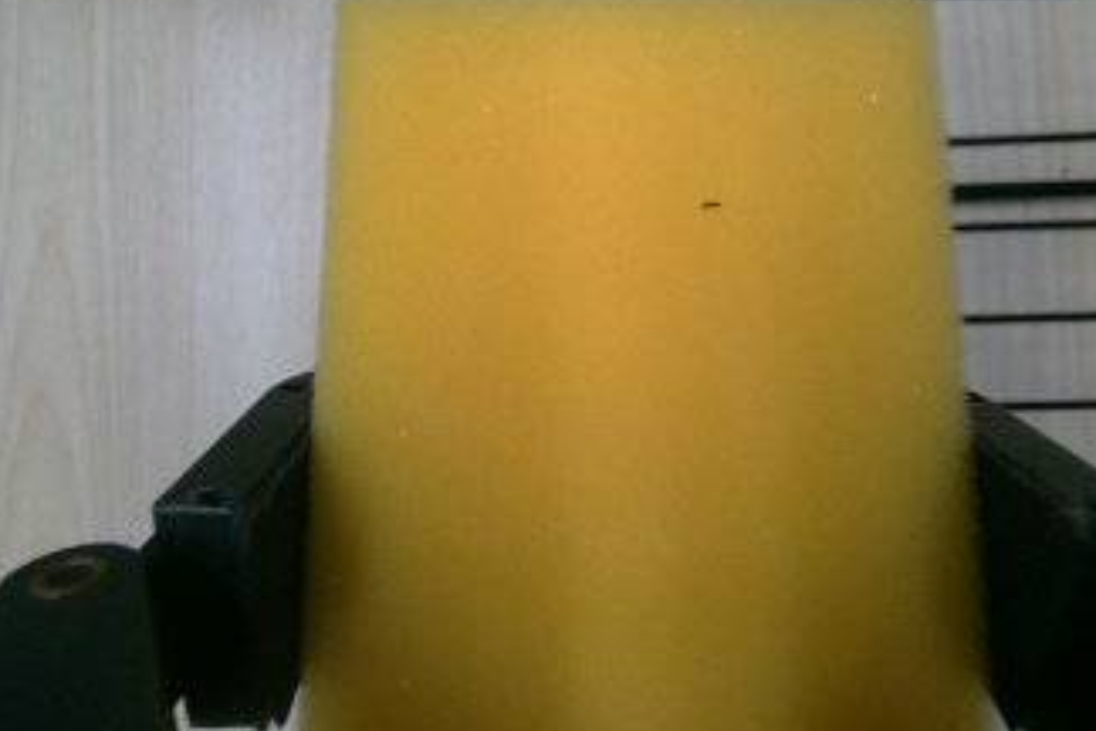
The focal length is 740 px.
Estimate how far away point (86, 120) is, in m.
0.188
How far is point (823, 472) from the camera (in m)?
0.065
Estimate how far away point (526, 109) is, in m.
0.070
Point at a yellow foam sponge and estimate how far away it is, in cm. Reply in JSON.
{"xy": [641, 509], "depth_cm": 6.5}
